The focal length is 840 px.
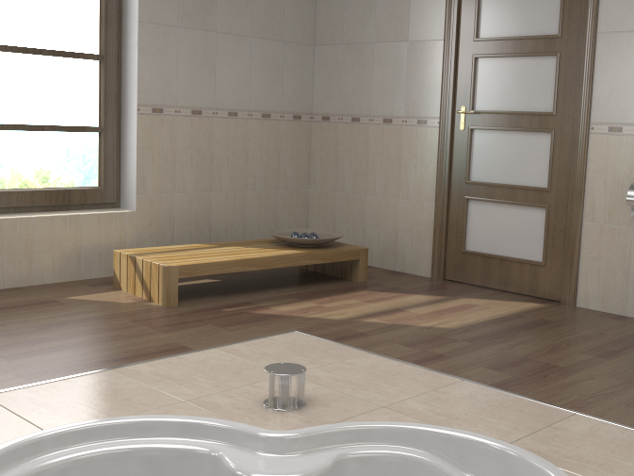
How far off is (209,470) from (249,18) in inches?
150

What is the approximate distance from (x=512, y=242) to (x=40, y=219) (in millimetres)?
2819

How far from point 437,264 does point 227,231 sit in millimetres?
1482

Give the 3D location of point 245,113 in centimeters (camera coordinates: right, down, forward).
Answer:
(-50, -87, 585)

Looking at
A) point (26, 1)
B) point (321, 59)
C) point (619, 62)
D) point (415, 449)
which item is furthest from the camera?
point (321, 59)

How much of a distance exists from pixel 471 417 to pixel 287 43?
3790 mm

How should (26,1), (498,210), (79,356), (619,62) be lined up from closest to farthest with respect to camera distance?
(79,356) < (619,62) < (26,1) < (498,210)

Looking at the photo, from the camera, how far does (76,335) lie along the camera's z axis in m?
3.86

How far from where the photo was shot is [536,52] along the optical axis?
4.92 metres

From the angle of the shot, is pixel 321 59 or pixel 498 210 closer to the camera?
pixel 498 210

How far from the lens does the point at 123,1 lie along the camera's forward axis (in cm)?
527

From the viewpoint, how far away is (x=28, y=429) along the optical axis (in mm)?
2710

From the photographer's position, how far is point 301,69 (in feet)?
20.2

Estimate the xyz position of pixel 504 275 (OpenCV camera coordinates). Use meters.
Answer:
(1.17, 0.24, 5.19)

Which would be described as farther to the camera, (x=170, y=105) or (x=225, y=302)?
(x=170, y=105)

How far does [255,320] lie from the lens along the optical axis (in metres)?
4.25

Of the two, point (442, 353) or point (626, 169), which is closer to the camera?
point (442, 353)

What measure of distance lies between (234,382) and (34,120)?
8.32ft

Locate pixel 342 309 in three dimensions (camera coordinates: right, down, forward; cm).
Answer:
(14, 39, 456)

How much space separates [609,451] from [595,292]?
87.7 inches

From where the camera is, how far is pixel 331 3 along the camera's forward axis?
6071 millimetres

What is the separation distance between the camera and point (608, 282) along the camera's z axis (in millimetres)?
4679

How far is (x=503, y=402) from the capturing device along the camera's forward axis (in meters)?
3.09
